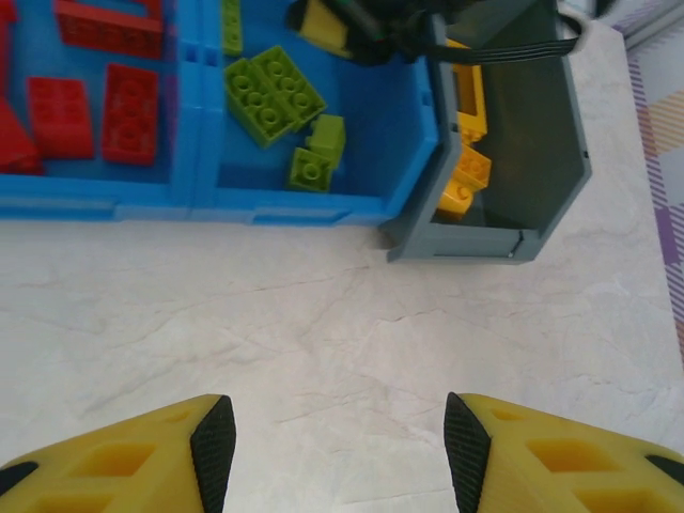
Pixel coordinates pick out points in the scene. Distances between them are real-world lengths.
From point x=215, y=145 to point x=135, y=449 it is 19 centimeters.
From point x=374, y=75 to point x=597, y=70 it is 46 centimeters.
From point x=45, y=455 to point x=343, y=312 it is 29 centimeters.
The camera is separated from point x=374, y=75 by 34 centimeters.
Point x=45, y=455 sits 6 centimeters from the camera.
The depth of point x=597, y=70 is 61 centimeters.
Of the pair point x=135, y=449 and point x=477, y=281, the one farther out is point x=477, y=281.
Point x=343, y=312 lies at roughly 35 centimeters from the camera.
